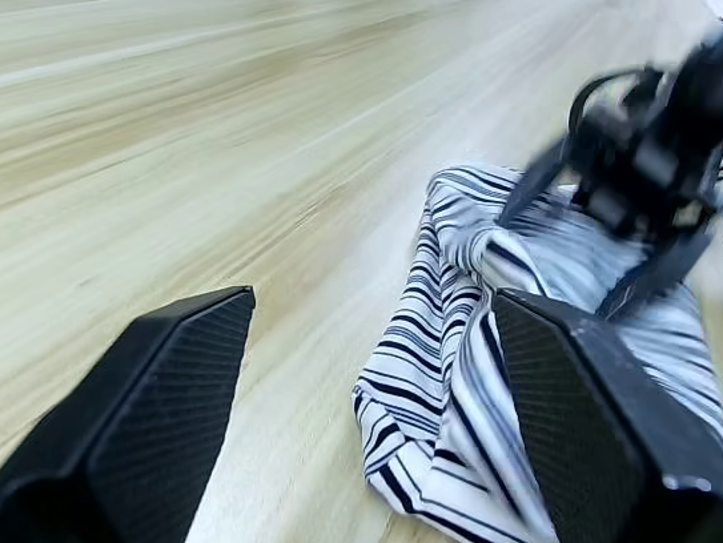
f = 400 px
Which is nearest the camera out of the spot at column 390, row 228 and the black-and-white striped folded T-shirt at pixel column 414, row 369? Format: JSON -> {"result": "black-and-white striped folded T-shirt at pixel column 414, row 369"}
Give me the range from the camera to the spot at column 613, row 209. Give it in meters. A rough figure will do. Format: JSON -> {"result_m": 0.23}
What distance separates the spot at column 429, row 429 from the camera? Give it in meters. A rough figure will do. Format: JSON -> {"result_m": 0.15}
